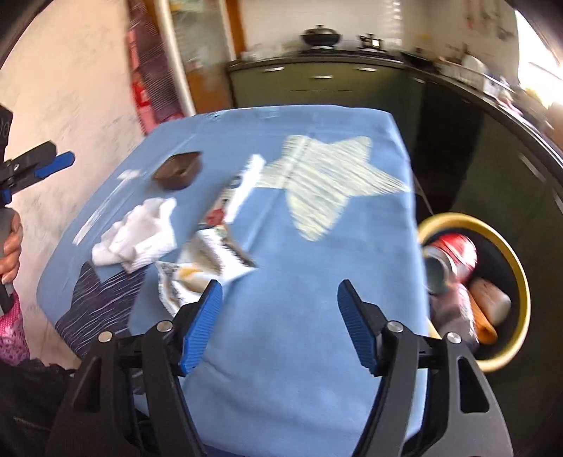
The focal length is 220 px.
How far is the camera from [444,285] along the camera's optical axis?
0.632 feet

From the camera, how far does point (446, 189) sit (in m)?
0.834

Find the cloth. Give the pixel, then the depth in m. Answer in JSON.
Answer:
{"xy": [299, 281], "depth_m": 0.175}

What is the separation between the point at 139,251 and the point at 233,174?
16.9 centimetres

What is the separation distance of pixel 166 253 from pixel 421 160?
1432 mm

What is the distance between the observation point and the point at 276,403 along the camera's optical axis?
0.112 meters

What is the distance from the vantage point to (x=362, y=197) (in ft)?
0.755

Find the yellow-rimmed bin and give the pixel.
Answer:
(517, 281)

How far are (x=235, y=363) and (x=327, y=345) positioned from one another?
0.068 meters

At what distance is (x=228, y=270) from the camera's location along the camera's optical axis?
0.165 m

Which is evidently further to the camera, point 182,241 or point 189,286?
point 182,241

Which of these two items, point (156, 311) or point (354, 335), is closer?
point (354, 335)

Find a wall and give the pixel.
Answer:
(70, 88)

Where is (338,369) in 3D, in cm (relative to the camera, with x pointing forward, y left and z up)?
(12.3, -4.1, -9.7)

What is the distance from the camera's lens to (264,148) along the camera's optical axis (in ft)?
1.093

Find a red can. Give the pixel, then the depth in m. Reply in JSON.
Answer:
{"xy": [454, 251], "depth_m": 0.216}

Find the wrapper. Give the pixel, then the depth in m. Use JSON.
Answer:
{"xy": [208, 260], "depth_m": 0.166}

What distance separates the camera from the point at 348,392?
0.110 metres

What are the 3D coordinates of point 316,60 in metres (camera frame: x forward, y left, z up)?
(1.111, -0.252, 1.137)

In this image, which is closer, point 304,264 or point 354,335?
point 354,335

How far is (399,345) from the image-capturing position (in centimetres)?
6.3

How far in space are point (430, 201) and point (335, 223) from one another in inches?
45.98
